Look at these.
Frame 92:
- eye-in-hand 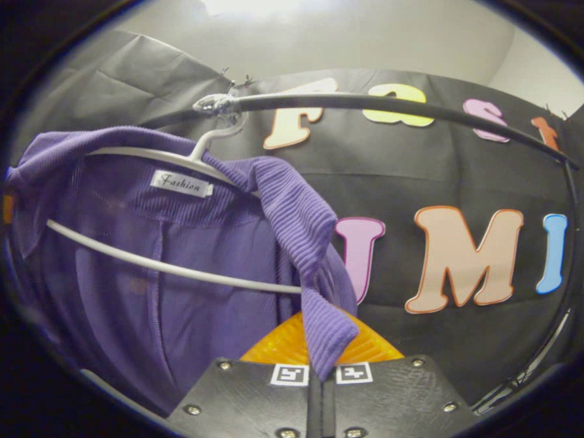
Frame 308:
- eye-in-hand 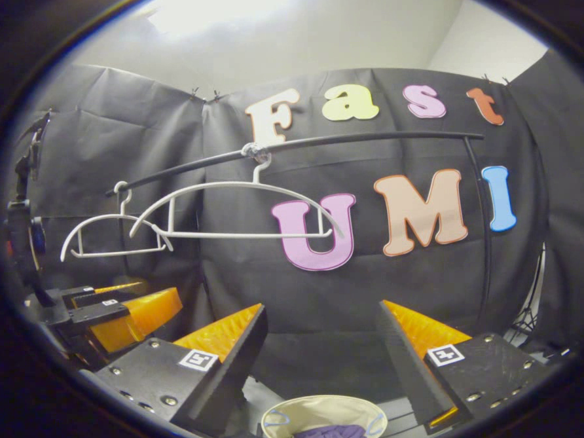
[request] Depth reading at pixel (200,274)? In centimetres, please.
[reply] 77.4 centimetres.
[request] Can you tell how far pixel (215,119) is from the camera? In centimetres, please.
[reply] 94.7 centimetres.
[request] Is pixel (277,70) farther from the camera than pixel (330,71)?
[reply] Yes.
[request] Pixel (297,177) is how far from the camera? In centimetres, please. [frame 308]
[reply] 77.4 centimetres.
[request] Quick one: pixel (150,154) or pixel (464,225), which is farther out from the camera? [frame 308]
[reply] Pixel (150,154).
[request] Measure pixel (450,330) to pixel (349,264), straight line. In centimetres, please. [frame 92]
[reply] 34.9 centimetres.
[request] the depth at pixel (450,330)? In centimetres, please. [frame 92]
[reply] 33.9 centimetres.
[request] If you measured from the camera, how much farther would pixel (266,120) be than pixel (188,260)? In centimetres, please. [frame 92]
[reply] 54.1 centimetres.
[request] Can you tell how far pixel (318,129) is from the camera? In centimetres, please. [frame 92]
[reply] 60.7 centimetres.
